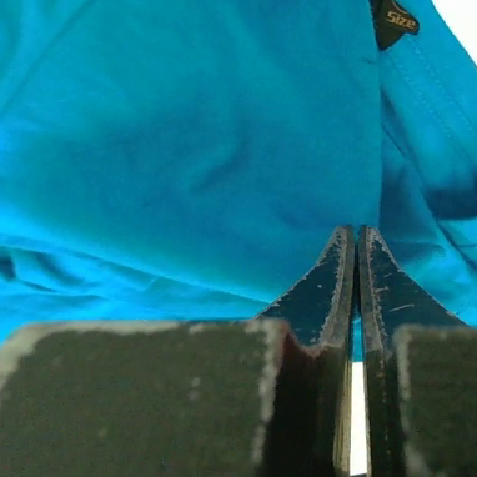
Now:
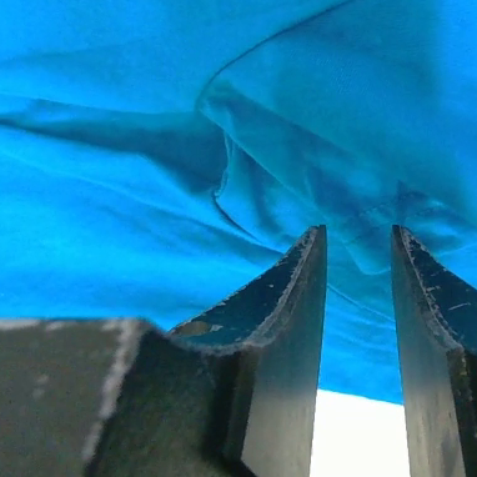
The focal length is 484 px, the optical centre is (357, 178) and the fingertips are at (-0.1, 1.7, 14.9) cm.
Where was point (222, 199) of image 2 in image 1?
[20, 275]
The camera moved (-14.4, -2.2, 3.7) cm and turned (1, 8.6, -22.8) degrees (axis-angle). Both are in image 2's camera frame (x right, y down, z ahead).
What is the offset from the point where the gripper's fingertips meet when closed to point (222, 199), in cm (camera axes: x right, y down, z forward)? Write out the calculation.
Match in image 1: (20, 275)
Lens distortion: small
With the camera's turn undone = (20, 275) rotated by (-1, -8.6, 22.8) degrees = (-116, 124)
Disparity in x = -116 − 222 = -338 px
Pixels from centre = -116 − 357 = -473 px
Depth = (focal length × move right − pixels from centre × move ahead) ÷ disparity = (484 × (-14.4) − (-473) × 3.7) ÷ (-338) = (-6969.6 − (-1750.1)) ÷ (-338) = -5219.5 ÷ (-338) = 15.4 cm
Right of the camera = (x − centre x) × depth ÷ focal length = (222 − 357) × 15.4 ÷ 484 = -4.3 cm
Down from the camera = (y − centre y) × depth ÷ focal length = (199 − 178) × 15.4 ÷ 484 = 0.7 cm
Offset = (right, down, depth) − fingertips = (-4.3, 0.7, 15.4) − (-0.1, 1.7, 14.9) = (-4.2, -1.0, 0.5) cm
Between the fingers? maybe
